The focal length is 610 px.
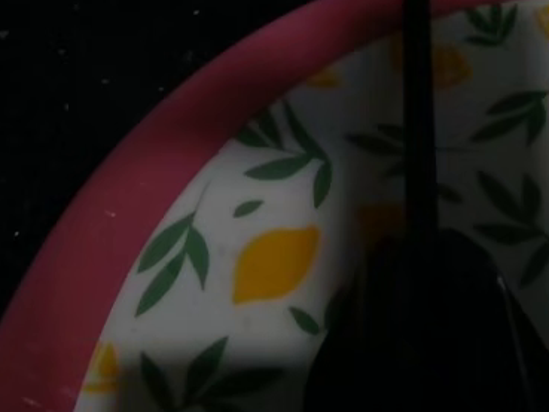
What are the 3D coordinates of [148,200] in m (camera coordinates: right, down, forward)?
(-0.024, -0.001, 0.121)

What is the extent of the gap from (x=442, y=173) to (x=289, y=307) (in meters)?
0.039

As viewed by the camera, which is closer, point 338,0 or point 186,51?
point 338,0

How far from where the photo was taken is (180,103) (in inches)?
4.90

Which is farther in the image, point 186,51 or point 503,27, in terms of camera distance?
point 186,51

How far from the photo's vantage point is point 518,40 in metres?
0.117

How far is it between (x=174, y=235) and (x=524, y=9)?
8.5 cm

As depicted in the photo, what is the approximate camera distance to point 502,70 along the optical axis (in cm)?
11.6

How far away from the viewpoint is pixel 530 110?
0.114m

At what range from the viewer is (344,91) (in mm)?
122

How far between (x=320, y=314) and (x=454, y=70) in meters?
0.056

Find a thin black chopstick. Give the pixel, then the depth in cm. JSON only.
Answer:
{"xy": [414, 36], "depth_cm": 12.0}

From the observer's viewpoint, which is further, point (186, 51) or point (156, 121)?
point (186, 51)

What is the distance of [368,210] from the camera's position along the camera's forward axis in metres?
0.117

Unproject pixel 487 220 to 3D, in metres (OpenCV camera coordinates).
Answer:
(0.041, 0.003, 0.111)

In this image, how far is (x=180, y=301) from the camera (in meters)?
0.116

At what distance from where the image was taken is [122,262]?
0.118 meters
